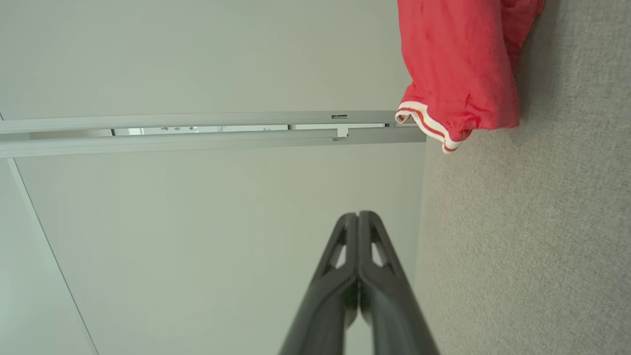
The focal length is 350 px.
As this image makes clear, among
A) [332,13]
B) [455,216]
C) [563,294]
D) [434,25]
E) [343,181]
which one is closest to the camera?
[563,294]

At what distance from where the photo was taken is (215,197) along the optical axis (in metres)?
0.83

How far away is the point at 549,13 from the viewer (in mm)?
198

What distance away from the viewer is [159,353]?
0.99 meters

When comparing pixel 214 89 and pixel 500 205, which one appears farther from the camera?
pixel 214 89

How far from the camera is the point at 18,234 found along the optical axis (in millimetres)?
849

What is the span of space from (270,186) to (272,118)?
0.509 ft

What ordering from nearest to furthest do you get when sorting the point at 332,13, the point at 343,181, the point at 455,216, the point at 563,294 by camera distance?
the point at 563,294
the point at 455,216
the point at 332,13
the point at 343,181

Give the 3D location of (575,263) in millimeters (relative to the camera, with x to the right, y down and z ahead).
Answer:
(146, 48, 181)

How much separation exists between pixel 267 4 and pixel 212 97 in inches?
8.67

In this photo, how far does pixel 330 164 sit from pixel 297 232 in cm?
18.5

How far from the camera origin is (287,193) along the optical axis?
0.83 metres

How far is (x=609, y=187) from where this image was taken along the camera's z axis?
15.9 cm

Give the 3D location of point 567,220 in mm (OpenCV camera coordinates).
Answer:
(144, 24, 187)

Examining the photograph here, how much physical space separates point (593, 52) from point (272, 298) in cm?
89.5

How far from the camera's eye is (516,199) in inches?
9.25

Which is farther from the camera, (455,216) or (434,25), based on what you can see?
(455,216)

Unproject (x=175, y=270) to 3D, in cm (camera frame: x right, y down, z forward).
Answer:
(-35.3, 23.6, 90.6)

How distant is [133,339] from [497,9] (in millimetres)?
1125

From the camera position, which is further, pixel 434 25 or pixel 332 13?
pixel 332 13

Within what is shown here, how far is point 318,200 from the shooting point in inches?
33.25

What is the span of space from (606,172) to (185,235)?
33.87 inches

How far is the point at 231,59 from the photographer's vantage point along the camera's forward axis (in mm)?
748
